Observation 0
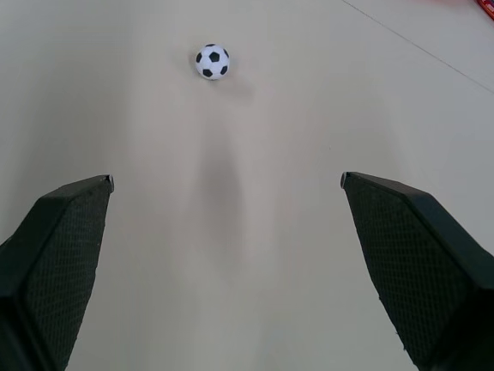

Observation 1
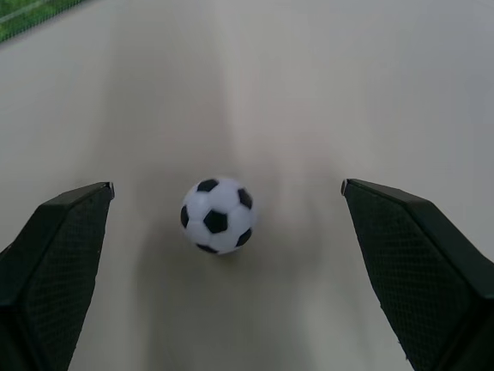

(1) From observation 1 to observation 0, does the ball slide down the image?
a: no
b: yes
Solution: a
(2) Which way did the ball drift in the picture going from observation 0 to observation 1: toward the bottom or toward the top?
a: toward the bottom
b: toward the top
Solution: a
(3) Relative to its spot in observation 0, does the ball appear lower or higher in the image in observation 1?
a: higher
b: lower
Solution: b
